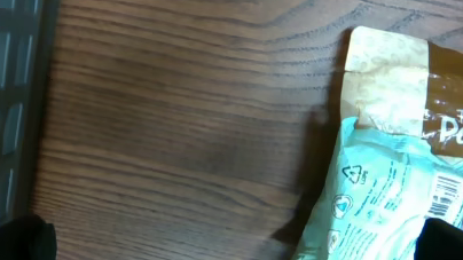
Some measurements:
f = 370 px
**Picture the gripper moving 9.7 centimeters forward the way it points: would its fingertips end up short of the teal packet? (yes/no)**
No

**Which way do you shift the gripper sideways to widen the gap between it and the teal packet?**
Left

